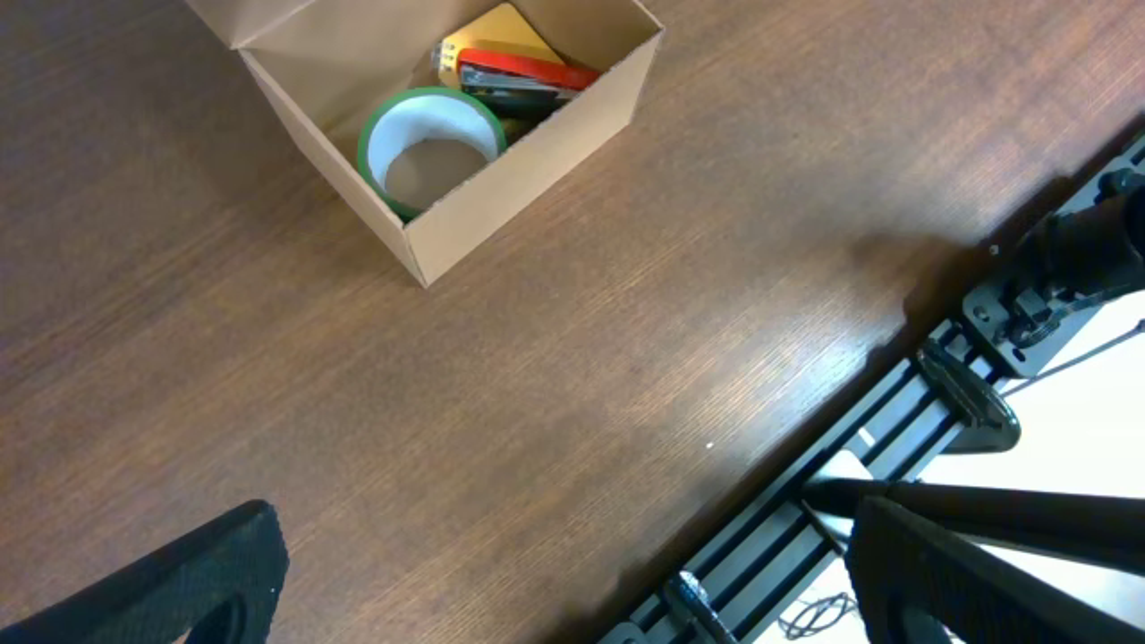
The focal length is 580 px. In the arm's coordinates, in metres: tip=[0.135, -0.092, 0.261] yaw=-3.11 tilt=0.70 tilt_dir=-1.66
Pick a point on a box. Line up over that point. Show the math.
Box: pixel (519, 179)
Where the gripper would land: (522, 481)
Error right in the picture ~ -0.009 m
Error up in the picture ~ 0.175 m
Picture right, in the arm's axes = (cos(yaw), sin(yaw)) = (cos(-3.11), sin(-3.11)) = (-1.000, -0.032)
Picture up, in the arm's axes = (-sin(yaw), cos(yaw)) = (0.032, -1.000)
Move = error right * picture right + error up * picture up = -0.009 * (-1.000, -0.032) + 0.175 * (0.032, -1.000) = (0.015, -0.175) m
New position = tip + move = (0.135, -0.092) + (0.015, -0.175) = (0.150, -0.267) m
Length of the move = sqrt(0.015**2 + (-0.175)**2) = 0.176 m
Lined up before the move (within 0.02 m)? 0.176 >= 0.02, so no
